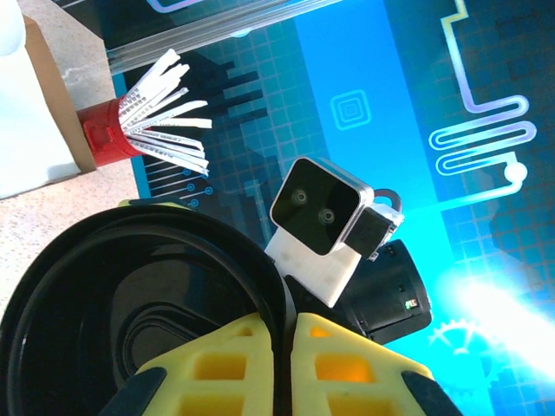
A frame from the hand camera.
<question>What is the depth value of the red holder near column 105, row 139, in mm?</question>
<answer>roughly 485 millimetres</answer>
<question>Depth to point column 285, row 152, please. Report lengths in mm.</question>
<answer>roughly 739 millimetres</answer>
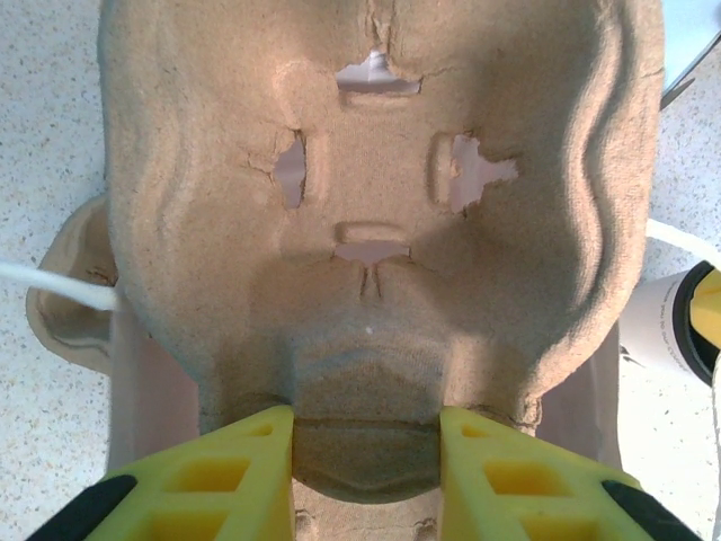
<question>What is the depth value of the pulp tray near column 372, row 225, in mm?</question>
<answer>roughly 120 millimetres</answer>
<question>Depth to point column 678, row 86, please. Report lengths in mm.</question>
<answer>roughly 400 millimetres</answer>
